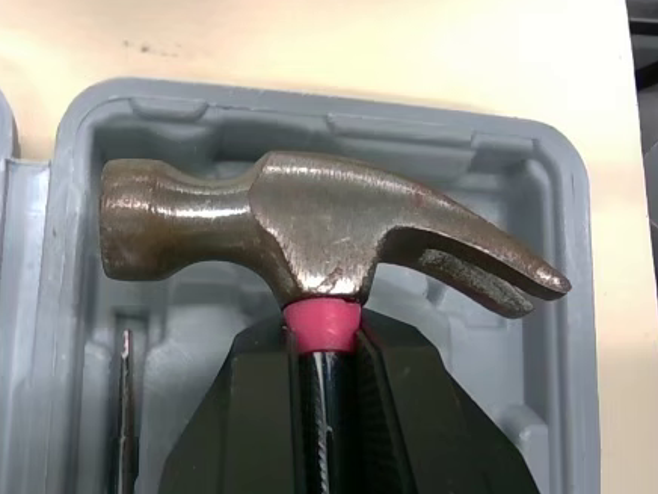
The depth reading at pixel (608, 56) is 18.5 centimeters.
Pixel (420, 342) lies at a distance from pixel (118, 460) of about 7.3 centimeters.
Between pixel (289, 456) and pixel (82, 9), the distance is 13.9 centimeters.
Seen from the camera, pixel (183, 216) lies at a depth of 9.1 centimeters.
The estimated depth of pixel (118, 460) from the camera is 11.7 centimeters.
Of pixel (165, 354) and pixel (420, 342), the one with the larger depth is pixel (165, 354).
